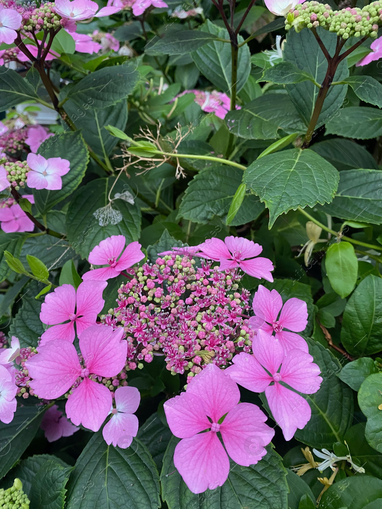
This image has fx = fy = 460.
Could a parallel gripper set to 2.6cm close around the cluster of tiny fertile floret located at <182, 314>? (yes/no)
no
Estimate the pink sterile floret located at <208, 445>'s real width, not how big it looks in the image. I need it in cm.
I'd estimate 4.9cm.
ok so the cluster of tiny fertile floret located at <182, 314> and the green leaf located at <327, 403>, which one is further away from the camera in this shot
The green leaf.
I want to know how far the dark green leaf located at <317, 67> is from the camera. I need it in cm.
It's about 28.0cm away.
